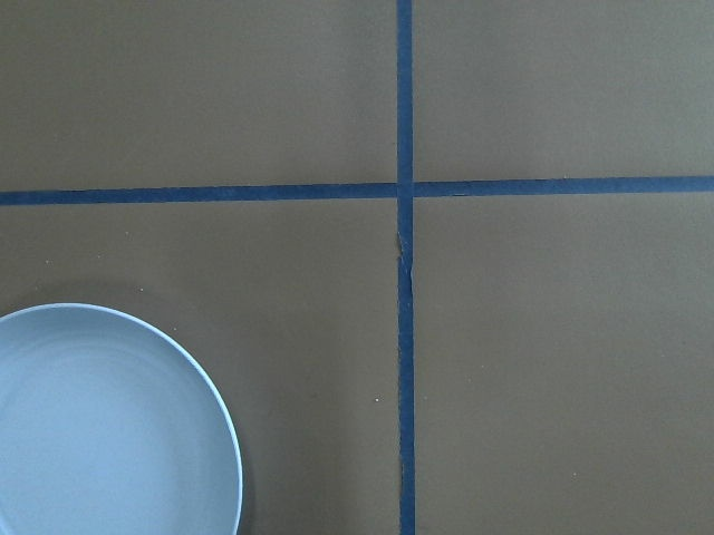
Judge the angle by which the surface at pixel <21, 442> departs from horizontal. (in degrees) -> 3 degrees
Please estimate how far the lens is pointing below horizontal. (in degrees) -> 86 degrees
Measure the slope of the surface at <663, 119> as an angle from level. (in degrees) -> 0 degrees
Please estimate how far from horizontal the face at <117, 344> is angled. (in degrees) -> 20 degrees
